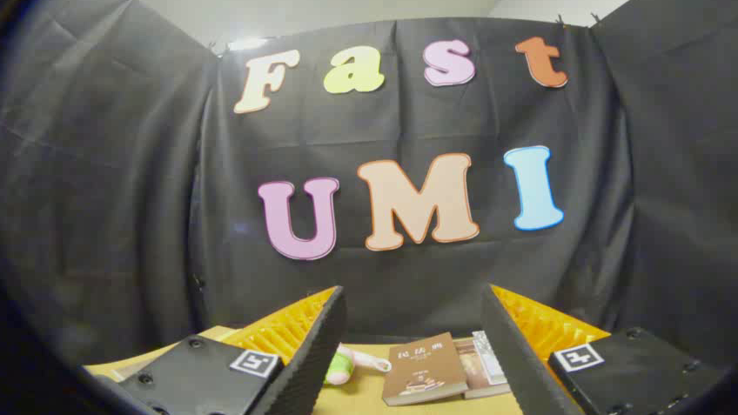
the small green-and-white toy seen at (x=343, y=366) distance to camera: 51.8 centimeters
nearest to cam (the spot at pixel (x=470, y=182)|the spot at pixel (x=209, y=194)): the spot at pixel (x=470, y=182)
distance from the spot at pixel (x=641, y=172) to the small green-and-white toy seen at (x=343, y=366): 110.5 centimeters
the spot at pixel (x=283, y=300) / the spot at pixel (x=470, y=182) distance: 80.9 centimeters
the spot at pixel (x=503, y=178) range from camera: 85.6 centimeters
depth to the spot at pixel (x=639, y=294): 58.6 centimeters
